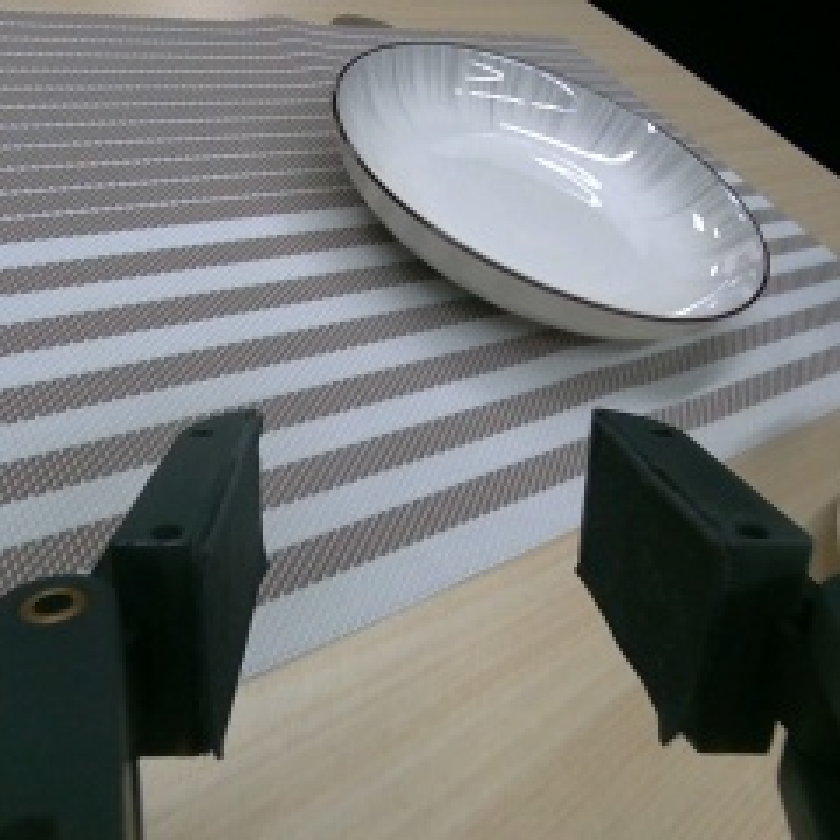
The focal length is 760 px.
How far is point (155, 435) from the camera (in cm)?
20.2
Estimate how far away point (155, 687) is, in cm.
7.4
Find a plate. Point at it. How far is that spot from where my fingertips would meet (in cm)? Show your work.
Where the fingertips would meet: at (432, 470), depth ≈ 11.4 cm
Plate: at (523, 183), depth ≈ 35.2 cm
Forward = object depth − fingertip depth = 35.2 − 11.4 = 23.8 cm
Right of the fingertips ≈ 6.2 cm
Down from the fingertips ≈ -11.7 cm
Total distance = √(forward² + right² + down²) = √(23.8² + 6.2² + (-11.7)²) = 27.2 cm
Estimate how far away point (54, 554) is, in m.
0.173
